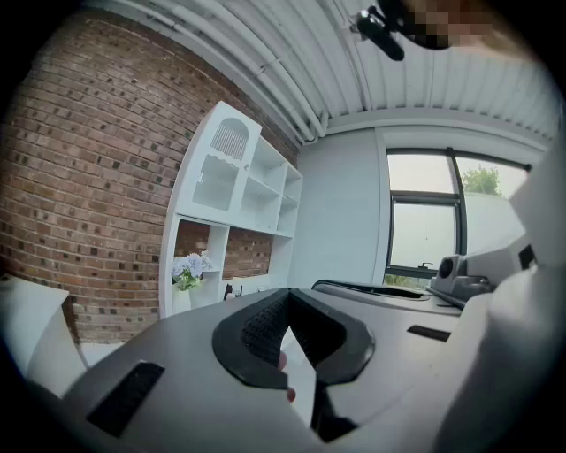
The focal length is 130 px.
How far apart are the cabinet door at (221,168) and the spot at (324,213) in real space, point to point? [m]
1.10 metres
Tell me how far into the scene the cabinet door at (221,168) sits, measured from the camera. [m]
0.62 metres
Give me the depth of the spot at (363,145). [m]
1.31 metres
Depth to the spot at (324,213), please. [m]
1.41 metres
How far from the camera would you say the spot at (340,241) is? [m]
1.27 metres
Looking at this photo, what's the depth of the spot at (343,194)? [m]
1.35 metres
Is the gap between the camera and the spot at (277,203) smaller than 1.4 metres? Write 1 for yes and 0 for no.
1
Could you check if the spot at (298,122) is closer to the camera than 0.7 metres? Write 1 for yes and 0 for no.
0
